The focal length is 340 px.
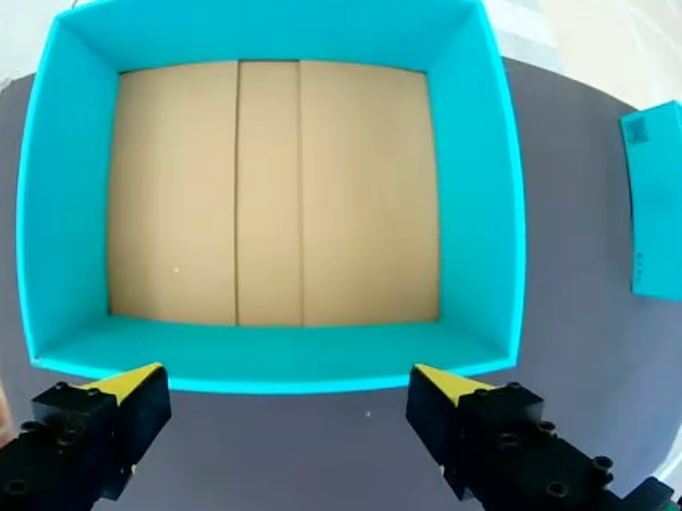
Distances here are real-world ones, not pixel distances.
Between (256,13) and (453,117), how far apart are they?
20.7 cm

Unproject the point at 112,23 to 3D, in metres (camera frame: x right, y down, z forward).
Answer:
(-0.191, -0.205, 0.193)

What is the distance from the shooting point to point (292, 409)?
1.117 ft

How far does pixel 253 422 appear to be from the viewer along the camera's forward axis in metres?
0.33

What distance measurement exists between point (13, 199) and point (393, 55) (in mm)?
495

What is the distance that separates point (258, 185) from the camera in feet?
1.05

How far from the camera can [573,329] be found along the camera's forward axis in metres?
0.40

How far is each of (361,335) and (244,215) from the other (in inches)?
6.32

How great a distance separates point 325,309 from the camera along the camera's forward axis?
33.6cm

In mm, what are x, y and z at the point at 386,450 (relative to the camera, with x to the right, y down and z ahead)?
(63, 236, 362)

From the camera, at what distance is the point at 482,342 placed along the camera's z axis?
0.27 meters

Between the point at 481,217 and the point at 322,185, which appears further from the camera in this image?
the point at 322,185

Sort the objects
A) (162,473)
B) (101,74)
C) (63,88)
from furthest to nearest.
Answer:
(162,473) > (101,74) > (63,88)

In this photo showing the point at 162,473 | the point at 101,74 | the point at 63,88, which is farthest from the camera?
the point at 162,473

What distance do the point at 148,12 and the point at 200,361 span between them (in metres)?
0.29

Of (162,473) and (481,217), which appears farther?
(162,473)

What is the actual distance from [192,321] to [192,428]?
0.13 m

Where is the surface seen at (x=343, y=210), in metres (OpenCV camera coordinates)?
(0.003, -0.044, 0.336)

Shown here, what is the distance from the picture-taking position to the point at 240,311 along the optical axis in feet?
1.06

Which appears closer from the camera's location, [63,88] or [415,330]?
[63,88]

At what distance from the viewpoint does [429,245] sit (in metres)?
0.35

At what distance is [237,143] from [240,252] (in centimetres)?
11.0

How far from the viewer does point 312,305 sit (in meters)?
0.33
